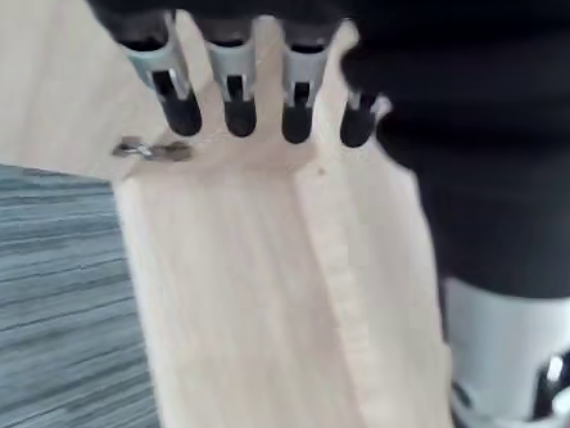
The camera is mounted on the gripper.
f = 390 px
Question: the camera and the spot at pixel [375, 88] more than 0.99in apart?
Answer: Yes

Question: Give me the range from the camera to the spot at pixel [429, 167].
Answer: Estimated at 5.2cm.

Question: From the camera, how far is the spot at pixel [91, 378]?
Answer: Maybe 54.6cm.

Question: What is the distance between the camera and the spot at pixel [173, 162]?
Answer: Its depth is about 57.7cm.

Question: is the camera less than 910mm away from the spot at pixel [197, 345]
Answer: Yes

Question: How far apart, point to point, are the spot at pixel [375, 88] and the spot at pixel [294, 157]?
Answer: Roughly 63.4cm in a straight line.

